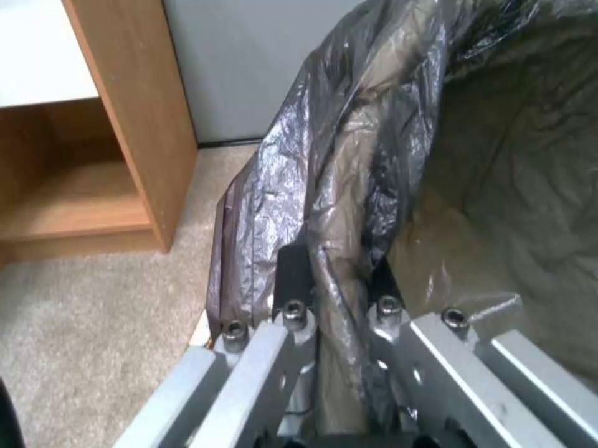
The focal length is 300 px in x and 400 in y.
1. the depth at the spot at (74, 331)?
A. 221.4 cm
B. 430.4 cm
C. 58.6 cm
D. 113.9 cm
C
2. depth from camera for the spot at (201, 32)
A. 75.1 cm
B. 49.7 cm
A
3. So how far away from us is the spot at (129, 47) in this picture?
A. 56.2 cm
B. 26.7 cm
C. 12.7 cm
A
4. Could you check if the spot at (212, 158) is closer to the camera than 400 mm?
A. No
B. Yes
A
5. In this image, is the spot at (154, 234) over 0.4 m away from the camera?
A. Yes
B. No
A
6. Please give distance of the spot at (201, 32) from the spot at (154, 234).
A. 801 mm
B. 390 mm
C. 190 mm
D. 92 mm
B
